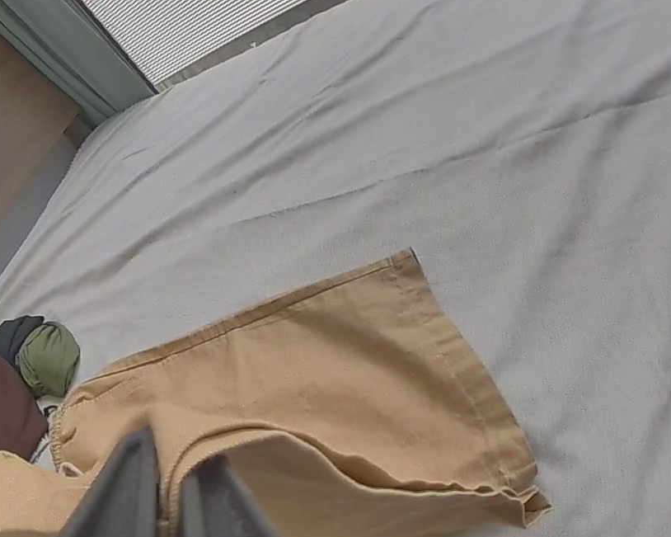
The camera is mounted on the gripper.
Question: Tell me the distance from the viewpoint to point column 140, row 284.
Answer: 590 millimetres.

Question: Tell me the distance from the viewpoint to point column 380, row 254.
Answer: 454 millimetres.

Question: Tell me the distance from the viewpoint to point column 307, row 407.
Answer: 366 millimetres.

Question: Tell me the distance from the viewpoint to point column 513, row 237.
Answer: 401 millimetres.

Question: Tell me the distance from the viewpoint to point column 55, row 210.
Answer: 935 millimetres.

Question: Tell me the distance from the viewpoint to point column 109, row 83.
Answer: 1126 millimetres.

